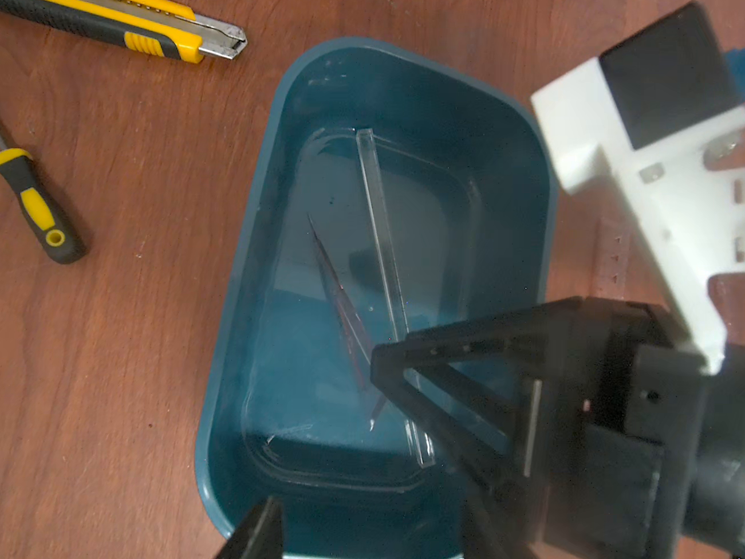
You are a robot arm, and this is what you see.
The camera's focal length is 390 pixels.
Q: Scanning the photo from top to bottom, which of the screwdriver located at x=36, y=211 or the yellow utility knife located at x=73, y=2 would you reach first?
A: The yellow utility knife
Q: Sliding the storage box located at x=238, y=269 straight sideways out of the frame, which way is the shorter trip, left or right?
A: Left
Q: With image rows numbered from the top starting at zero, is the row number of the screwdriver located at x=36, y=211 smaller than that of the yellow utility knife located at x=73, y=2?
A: No
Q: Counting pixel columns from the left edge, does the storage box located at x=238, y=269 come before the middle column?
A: Yes
